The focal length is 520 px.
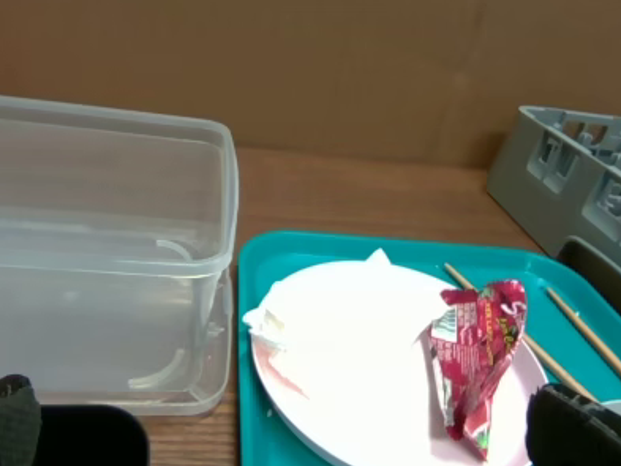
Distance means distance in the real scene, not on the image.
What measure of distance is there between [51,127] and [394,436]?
30.6cm

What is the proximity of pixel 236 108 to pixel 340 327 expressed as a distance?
328 millimetres

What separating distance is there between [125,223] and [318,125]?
28.9cm

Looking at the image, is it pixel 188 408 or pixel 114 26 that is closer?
pixel 188 408

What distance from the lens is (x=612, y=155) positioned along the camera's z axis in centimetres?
63.7

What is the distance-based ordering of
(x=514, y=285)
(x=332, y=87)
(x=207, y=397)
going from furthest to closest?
1. (x=332, y=87)
2. (x=514, y=285)
3. (x=207, y=397)

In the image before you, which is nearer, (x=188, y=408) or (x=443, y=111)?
(x=188, y=408)

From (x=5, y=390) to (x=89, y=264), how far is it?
142 mm

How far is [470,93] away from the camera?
0.628 meters

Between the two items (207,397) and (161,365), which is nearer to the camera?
(161,365)

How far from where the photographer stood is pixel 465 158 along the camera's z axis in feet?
2.219

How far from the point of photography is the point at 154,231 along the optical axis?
409 mm

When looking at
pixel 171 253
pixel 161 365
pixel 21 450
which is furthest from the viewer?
pixel 171 253

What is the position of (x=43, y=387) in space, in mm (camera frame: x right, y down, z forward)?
(-137, 79, 257)

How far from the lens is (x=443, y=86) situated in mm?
617

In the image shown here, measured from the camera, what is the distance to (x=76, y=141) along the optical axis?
0.363 m

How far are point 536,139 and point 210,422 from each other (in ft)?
1.475

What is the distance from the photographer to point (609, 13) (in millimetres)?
604

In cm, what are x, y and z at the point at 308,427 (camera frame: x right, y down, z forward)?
(-0.1, 10.6, 28.2)

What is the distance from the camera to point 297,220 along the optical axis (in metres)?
0.487

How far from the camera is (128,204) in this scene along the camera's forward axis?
1.300ft

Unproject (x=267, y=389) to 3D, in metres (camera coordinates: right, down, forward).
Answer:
(-0.024, 0.085, 0.280)

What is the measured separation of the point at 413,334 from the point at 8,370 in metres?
0.252
